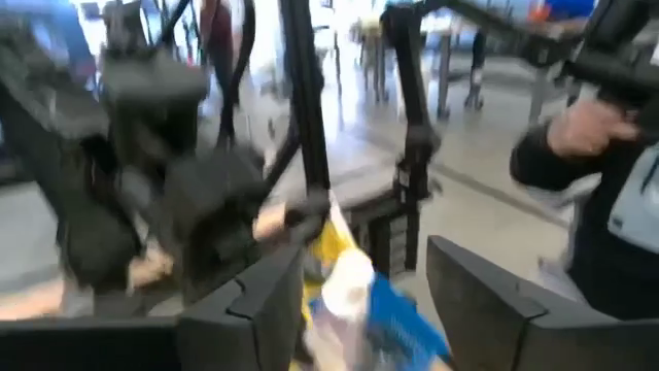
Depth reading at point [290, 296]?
I'd estimate 8.5 centimeters.
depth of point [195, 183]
That's 19.7 centimeters.
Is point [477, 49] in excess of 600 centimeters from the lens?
No
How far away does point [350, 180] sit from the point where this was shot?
277.5 centimeters or so.
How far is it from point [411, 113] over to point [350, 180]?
Close to 210.1 centimeters.
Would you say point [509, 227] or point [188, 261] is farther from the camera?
That would be point [509, 227].
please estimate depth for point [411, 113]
I'd say 67.7 centimeters.
